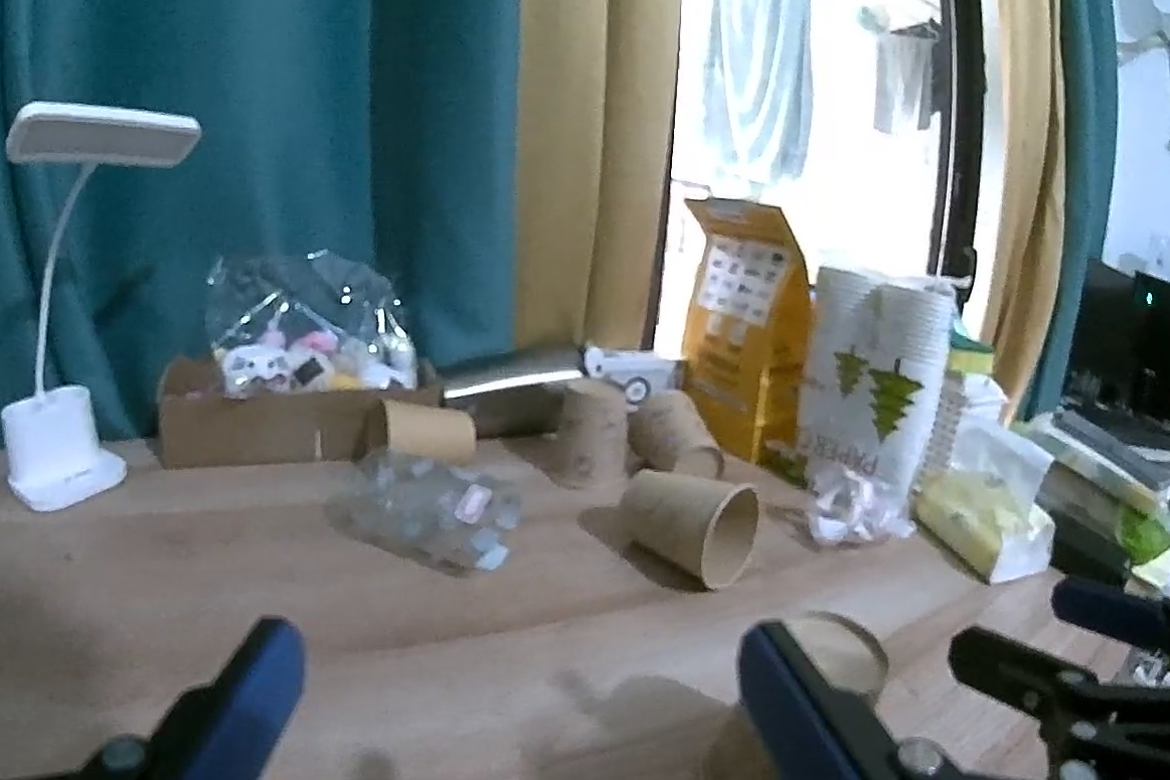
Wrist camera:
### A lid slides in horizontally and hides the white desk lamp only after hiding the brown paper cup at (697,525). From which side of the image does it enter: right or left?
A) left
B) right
B)

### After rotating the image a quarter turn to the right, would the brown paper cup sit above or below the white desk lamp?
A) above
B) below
B)

